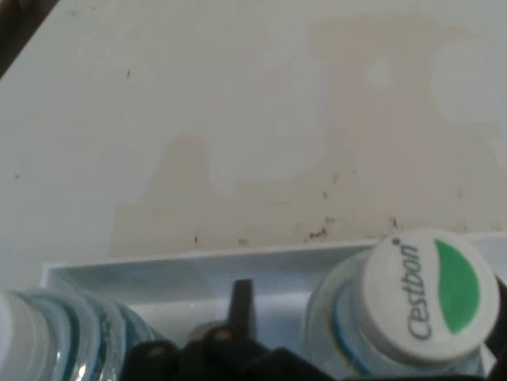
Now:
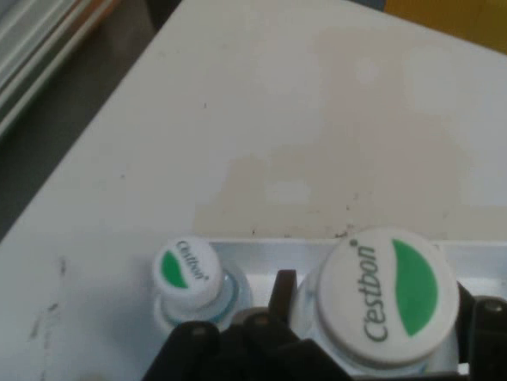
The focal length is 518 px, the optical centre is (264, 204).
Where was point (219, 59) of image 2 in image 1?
[147, 13]
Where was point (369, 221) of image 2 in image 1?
[355, 212]
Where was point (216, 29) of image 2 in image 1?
out of view
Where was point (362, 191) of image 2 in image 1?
[343, 171]
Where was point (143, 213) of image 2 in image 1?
[43, 224]
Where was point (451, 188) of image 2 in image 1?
[466, 158]
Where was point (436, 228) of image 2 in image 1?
[450, 214]
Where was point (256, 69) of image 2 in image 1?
[195, 21]
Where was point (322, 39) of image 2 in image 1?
out of view
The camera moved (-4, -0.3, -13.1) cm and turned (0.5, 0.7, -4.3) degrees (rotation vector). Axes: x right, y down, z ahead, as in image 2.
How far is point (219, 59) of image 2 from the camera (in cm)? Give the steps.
In image 1: (147, 13)
Lens distortion: small
Without the rotation = (147, 13) rotated by (-0.5, -0.7, 4.3) degrees = (155, 9)
Disparity in x = 155 − 219 = -64 px
Pixels from centre = 155 − 264 = -109 px
Depth = (focal length × move right − pixels from centre × move ahead) ÷ disparity = (518 × (-4) − (-109) × (-13.1)) ÷ (-64) = (-2072 − 1427.9) ÷ (-64) = -3499.9 ÷ (-64) = 54.7 cm
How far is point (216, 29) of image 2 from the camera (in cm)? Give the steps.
In image 1: out of view, so can't triangulate
Depth by eye ≈ 56.9 cm
